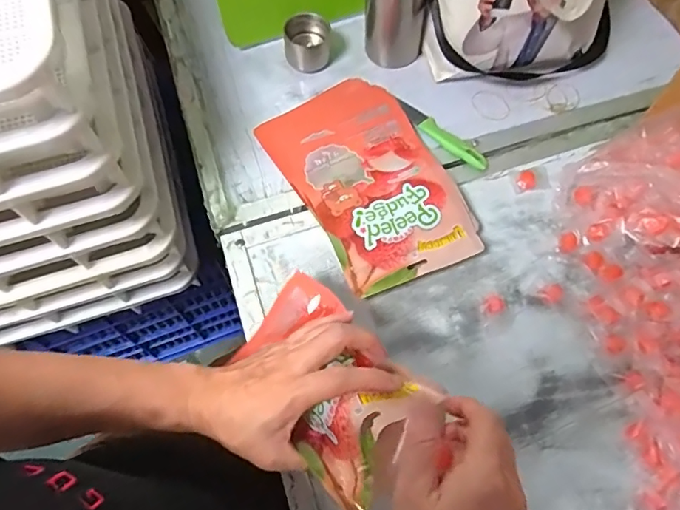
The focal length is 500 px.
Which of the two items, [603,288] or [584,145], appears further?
[584,145]

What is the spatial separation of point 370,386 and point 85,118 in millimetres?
331

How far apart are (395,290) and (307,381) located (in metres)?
0.213

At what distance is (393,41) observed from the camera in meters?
0.656

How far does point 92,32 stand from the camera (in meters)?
0.540

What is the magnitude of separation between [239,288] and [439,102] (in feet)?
1.185

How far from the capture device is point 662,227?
1.746 ft

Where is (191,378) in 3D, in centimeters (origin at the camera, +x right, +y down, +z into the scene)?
(-12.0, 10.0, 40.6)

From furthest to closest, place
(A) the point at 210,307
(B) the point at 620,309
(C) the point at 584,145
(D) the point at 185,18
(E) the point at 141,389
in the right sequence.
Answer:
(A) the point at 210,307 → (D) the point at 185,18 → (C) the point at 584,145 → (B) the point at 620,309 → (E) the point at 141,389

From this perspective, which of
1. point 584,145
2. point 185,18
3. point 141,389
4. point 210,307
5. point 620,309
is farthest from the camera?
point 210,307

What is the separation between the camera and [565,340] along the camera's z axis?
528 mm

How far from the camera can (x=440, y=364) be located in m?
0.531

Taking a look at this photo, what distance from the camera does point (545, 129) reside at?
2.124 feet

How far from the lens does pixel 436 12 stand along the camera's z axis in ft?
2.012

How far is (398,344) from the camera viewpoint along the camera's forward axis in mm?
539

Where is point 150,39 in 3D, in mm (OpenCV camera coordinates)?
(-412, -468, 1096)

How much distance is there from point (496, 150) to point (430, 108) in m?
0.105

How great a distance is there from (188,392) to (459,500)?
218 millimetres

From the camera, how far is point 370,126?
63.7 cm

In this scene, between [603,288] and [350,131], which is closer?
[603,288]

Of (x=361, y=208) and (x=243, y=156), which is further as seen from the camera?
(x=243, y=156)

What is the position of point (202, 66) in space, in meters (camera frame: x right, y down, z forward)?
(-0.193, -0.263, 0.704)

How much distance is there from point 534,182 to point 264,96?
36.6 cm
